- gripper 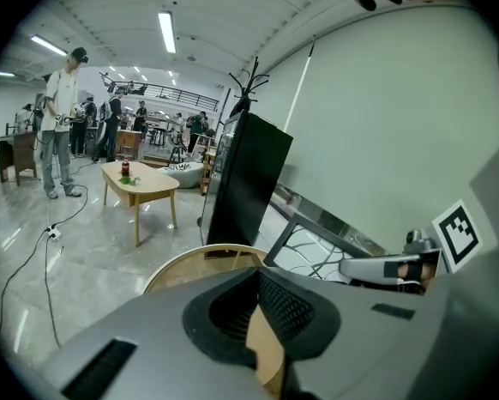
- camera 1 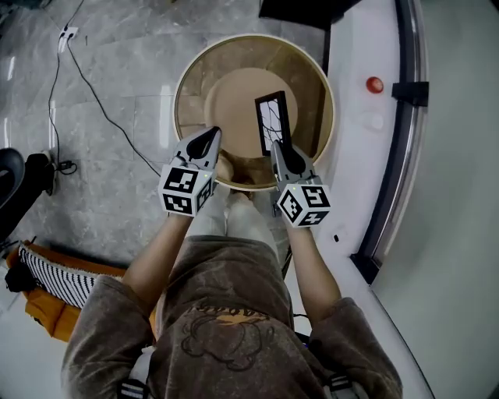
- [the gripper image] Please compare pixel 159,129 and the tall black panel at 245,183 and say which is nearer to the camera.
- The tall black panel at 245,183.
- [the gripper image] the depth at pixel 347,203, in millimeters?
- 626 mm.
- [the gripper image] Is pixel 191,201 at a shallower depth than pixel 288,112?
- No.
